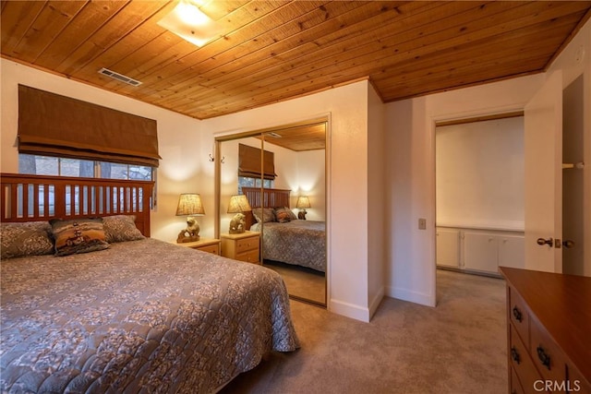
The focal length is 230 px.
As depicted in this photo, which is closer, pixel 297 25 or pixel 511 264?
pixel 297 25

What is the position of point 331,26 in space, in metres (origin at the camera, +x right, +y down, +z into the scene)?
(0.26, -1.20, 1.64)

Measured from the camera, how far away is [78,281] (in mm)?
1333

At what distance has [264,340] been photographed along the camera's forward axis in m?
1.59

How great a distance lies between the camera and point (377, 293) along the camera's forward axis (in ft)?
8.63

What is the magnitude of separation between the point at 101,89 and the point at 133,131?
514mm

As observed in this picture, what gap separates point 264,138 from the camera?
119 inches

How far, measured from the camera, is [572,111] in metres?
1.71

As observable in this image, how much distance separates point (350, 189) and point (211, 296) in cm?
164

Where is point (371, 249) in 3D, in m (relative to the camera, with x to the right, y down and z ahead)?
(0.80, 0.55, 2.45)

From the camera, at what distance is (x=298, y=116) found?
2.71 meters

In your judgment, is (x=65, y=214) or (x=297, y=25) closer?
(x=297, y=25)

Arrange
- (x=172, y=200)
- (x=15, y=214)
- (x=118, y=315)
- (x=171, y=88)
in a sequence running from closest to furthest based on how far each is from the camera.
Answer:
1. (x=118, y=315)
2. (x=15, y=214)
3. (x=171, y=88)
4. (x=172, y=200)

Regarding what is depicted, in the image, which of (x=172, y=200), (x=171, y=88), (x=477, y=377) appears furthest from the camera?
(x=172, y=200)

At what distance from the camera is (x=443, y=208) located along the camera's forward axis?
4031mm

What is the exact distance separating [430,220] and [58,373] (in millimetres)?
3004

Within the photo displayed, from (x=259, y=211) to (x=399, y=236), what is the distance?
1.83m

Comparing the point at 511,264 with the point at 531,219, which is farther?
the point at 511,264

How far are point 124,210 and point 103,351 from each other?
2267 mm

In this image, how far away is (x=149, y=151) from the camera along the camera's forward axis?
9.72 ft

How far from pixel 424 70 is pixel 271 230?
7.96ft

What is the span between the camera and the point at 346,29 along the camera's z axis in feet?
5.44

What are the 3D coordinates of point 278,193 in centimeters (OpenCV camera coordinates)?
(-23, -5, 311)
